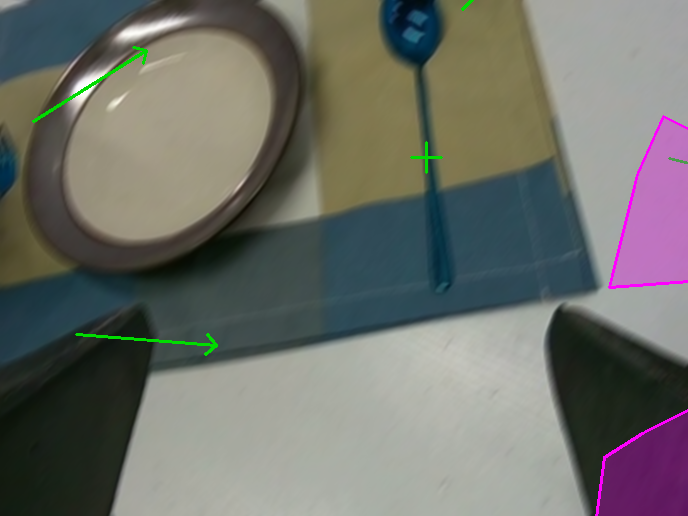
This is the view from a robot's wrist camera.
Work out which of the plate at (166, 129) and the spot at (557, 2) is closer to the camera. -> The nearer one is the spot at (557, 2).
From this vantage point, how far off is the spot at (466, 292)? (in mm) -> Looks like 364 millimeters.
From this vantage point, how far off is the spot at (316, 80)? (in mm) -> 453 millimeters, roughly.
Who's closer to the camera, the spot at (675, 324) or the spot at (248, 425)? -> the spot at (675, 324)
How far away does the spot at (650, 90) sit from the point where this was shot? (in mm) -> Its depth is about 370 millimeters.
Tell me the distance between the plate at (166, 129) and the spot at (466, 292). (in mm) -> About 251 millimeters apart.
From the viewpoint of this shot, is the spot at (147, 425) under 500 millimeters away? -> Yes
